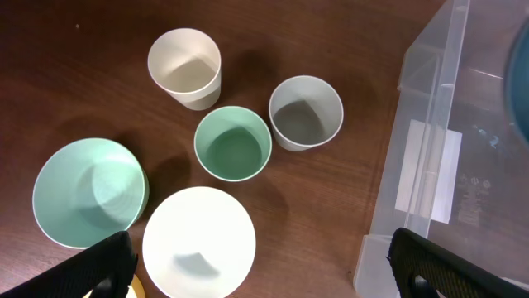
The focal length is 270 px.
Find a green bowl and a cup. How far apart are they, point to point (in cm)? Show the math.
Green bowl: at (91, 190), depth ≈ 33.5 cm
Cup: at (184, 53), depth ≈ 32.4 cm
Offset in the image plane ≈ 20.7 cm
Depth offset = 33.5 − 32.4 = 1.1 cm
Straight-line distance = √(offset in the image plane² + depth offset²) = √(20.7² + 1.1²) = 20.7 cm
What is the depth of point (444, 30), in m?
0.270
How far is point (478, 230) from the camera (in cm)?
34.3
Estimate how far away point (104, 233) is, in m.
0.322
